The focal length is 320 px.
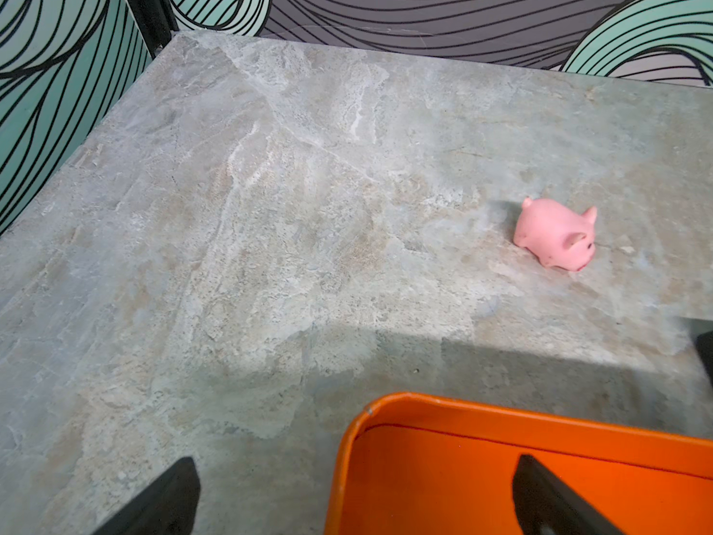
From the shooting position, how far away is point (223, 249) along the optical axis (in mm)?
199

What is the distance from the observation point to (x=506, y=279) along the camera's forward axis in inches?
7.69

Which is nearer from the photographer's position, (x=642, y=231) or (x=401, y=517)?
(x=401, y=517)

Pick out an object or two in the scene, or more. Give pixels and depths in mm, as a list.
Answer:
- bare table [225, 236]: 205 mm

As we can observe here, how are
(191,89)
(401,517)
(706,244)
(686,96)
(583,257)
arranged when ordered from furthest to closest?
(686,96), (191,89), (706,244), (583,257), (401,517)

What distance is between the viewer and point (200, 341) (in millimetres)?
167

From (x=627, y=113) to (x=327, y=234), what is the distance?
0.976 ft

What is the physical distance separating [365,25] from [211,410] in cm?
37.8

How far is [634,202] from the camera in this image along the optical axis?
0.236 metres

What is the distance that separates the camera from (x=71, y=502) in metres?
0.128

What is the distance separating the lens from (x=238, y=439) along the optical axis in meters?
0.143

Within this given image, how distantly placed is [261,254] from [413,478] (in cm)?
13.8

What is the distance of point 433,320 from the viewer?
0.587 ft

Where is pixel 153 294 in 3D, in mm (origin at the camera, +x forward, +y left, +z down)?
(181, 113, 14)

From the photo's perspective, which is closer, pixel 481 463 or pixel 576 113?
pixel 481 463

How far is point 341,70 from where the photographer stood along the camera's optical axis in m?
0.318

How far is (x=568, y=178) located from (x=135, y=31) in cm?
45.0

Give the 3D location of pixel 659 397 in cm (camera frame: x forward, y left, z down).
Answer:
(16.0, -15.1, 6.1)
